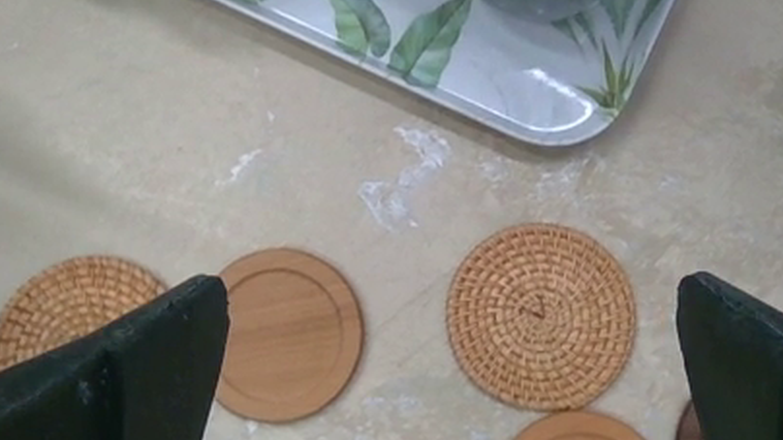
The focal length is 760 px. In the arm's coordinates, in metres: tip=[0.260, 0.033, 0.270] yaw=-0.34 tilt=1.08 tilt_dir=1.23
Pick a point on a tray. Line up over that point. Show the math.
Tray: pixel (545, 84)
Going straight down, the gripper lands at: (456, 328)
Gap right in the picture ≈ 0.050 m
Gap up in the picture ≈ 0.132 m
Picture right, in the arm's axes = (cos(yaw), sin(yaw)) = (cos(-0.34), sin(-0.34)) = (0.943, -0.333)
Picture up, in the arm's axes = (-sin(yaw), cos(yaw)) = (0.333, 0.943)
Move = gap right × picture right + gap up × picture up = 0.050 × (0.943, -0.333) + 0.132 × (0.333, 0.943) = (0.091, 0.108) m
New position = tip + move = (0.260, 0.033) + (0.091, 0.108) = (0.351, 0.141) m
Distance to move = √(0.091² + 0.108²) = 0.141 m
Lined up before the move (within 0.02 m)? 0.141 ≥ 0.02, so no
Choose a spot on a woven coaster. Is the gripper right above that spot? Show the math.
Woven coaster: pixel (541, 297)
Going straight down, the gripper lands at: (456, 328)
Gap right in the picture ≈ 0.045 m
Gap up in the picture ≈ 0.016 m
Picture right, in the arm's axes = (cos(yaw), sin(yaw)) = (cos(-0.34), sin(-0.34)) = (0.943, -0.333)
Picture up, in the arm's axes = (-sin(yaw), cos(yaw)) = (0.333, 0.943)
Move = gap right × picture right + gap up × picture up = 0.045 × (0.943, -0.333) + 0.016 × (0.333, 0.943) = (0.048, 0.000) m
New position = tip + move = (0.260, 0.033) + (0.048, 0.000) = (0.308, 0.033) m
Distance to move = √(0.048² + 0.000²) = 0.048 m
Lined up (within 0.02 m)? 0.048 ≥ 0.02, so no
